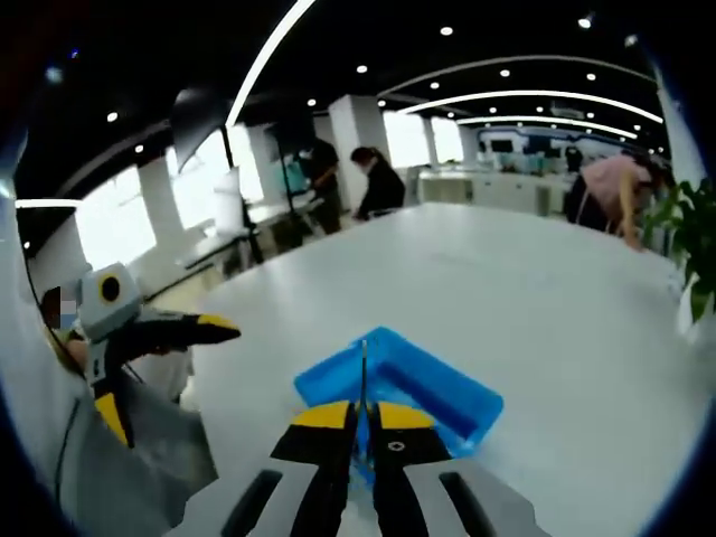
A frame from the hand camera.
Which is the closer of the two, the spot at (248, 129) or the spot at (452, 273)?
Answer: spot at (452, 273)
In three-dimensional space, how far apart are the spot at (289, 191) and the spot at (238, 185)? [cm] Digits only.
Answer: 118.0
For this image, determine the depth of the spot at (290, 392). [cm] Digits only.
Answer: 27.5
